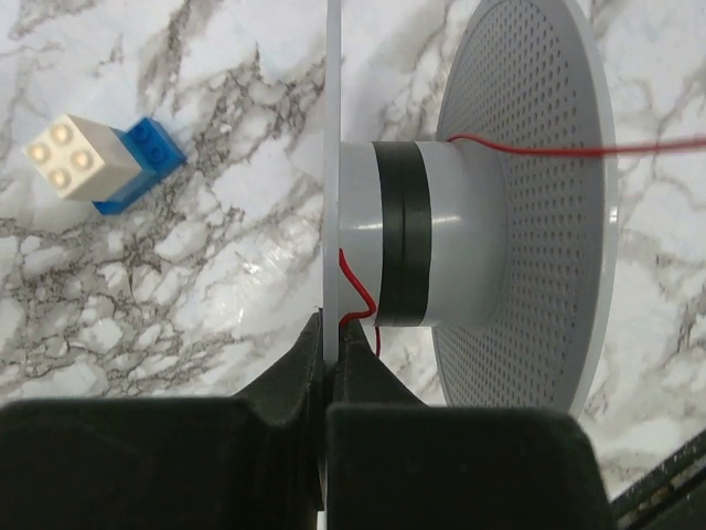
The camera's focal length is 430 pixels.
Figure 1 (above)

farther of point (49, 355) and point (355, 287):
Point (49, 355)
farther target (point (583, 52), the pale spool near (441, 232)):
The pale spool near (441, 232)
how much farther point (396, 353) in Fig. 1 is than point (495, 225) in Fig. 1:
16.4 cm
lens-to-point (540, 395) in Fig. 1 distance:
12.5 cm
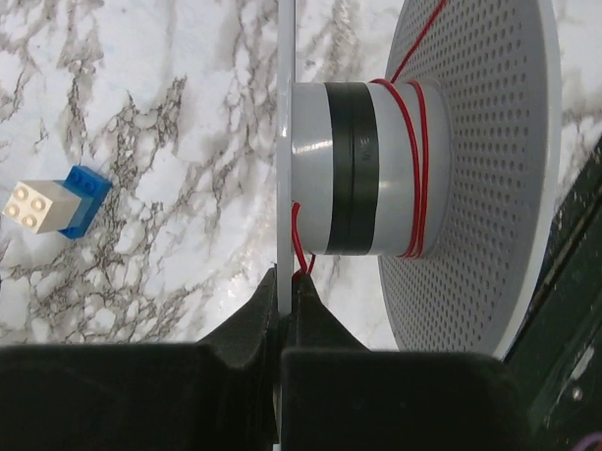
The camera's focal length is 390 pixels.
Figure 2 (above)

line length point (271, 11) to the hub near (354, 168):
27.3 cm
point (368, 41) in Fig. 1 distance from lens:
28.3 cm
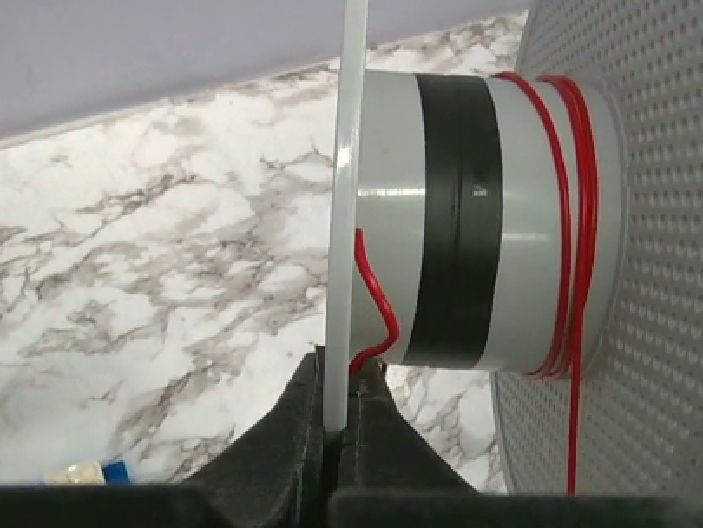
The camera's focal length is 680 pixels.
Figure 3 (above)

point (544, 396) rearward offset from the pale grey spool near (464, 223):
3.4 cm
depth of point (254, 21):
59.2 cm
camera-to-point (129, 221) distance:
56.3 cm
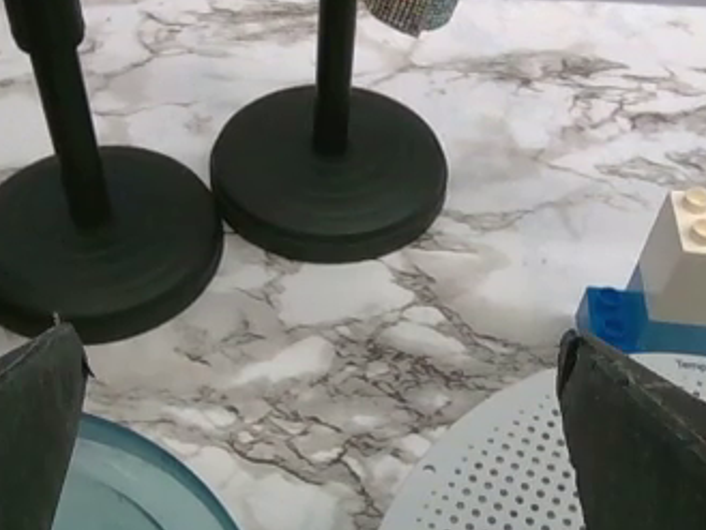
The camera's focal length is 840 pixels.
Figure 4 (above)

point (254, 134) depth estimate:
40.7 cm
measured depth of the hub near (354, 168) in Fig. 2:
14.9 cm
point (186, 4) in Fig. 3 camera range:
53.0 cm
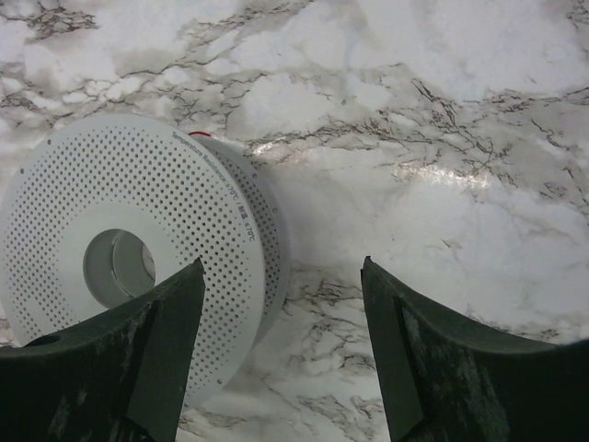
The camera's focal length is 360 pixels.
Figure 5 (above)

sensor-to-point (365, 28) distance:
24.9 cm
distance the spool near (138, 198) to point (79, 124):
6.3 cm
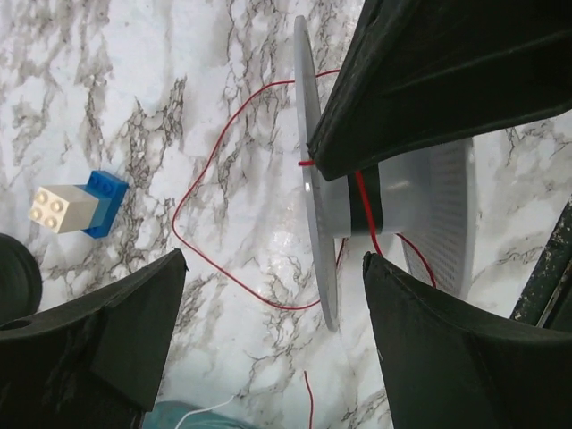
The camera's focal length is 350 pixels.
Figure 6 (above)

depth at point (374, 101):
10.9 cm
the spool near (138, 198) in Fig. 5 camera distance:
22.3 cm
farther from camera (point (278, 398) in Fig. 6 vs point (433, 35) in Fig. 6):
Point (278, 398) in Fig. 6
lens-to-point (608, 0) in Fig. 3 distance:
15.5 cm
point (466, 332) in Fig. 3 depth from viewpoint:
15.5 cm
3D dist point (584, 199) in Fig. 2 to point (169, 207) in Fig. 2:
40.5 cm
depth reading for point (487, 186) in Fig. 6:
31.8 cm
